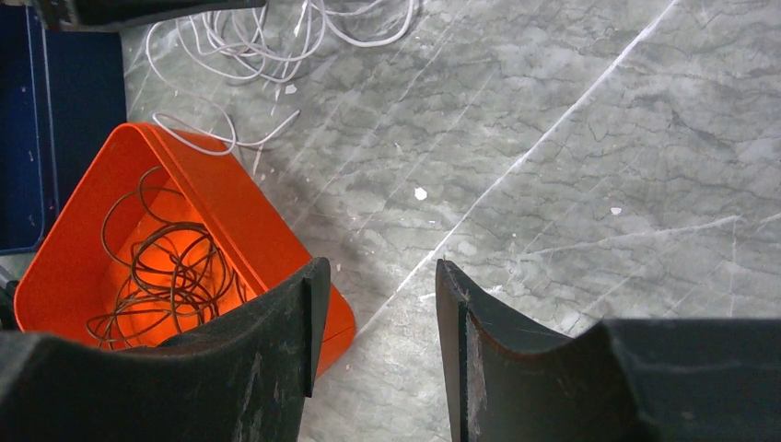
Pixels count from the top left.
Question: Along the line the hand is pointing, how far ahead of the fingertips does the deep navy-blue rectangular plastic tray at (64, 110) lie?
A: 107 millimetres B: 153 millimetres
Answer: B

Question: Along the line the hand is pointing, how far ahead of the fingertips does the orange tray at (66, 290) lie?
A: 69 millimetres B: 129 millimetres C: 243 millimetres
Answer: A

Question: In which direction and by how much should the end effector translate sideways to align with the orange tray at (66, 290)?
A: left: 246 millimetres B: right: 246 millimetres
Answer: A

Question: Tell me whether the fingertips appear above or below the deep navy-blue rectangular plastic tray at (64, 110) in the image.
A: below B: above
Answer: A

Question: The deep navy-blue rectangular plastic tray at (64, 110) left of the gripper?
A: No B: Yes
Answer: B

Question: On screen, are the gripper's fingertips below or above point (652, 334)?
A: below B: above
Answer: B

